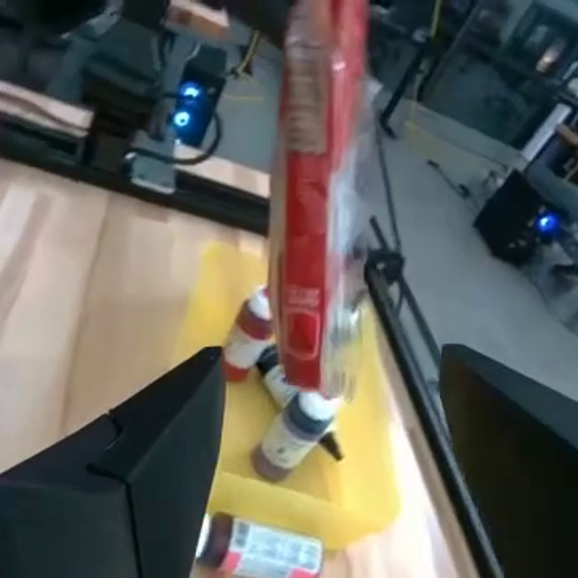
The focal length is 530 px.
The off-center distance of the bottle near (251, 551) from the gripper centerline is 39 millimetres to the left.
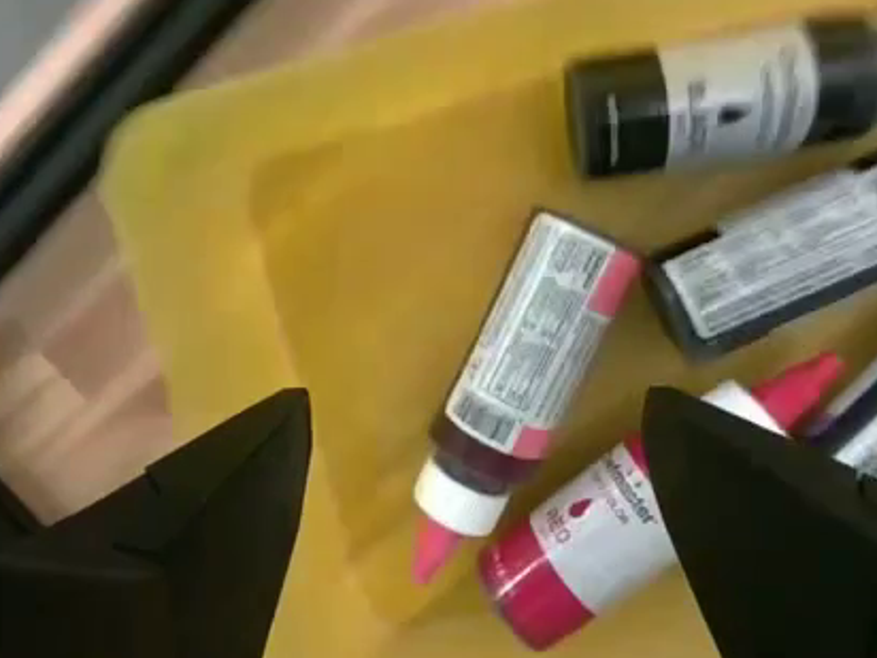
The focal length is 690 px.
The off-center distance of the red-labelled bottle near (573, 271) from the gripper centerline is 31 millimetres to the right.
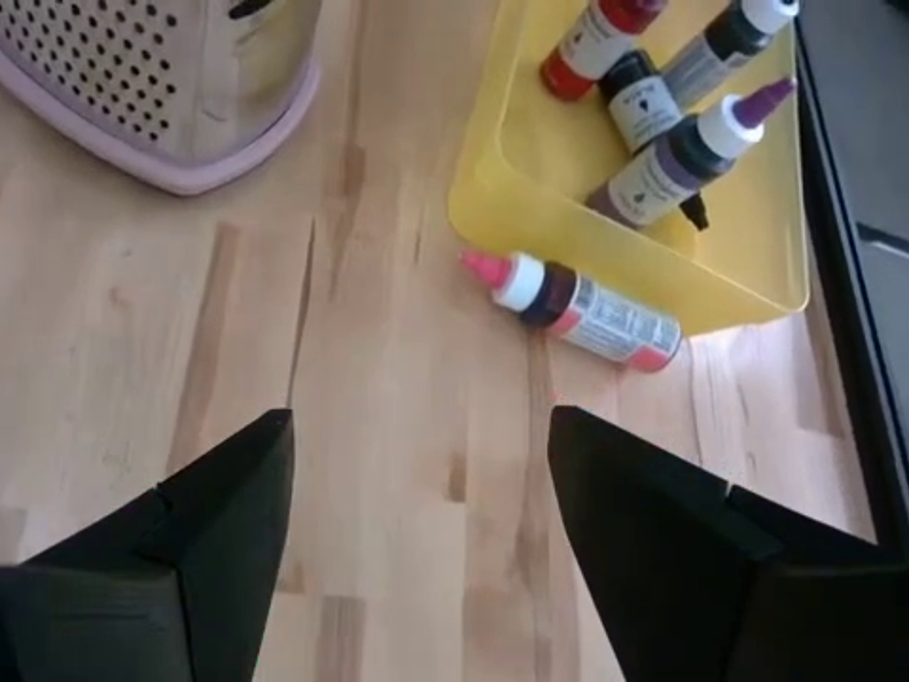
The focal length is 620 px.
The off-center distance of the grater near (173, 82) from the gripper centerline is 85 millimetres to the left.
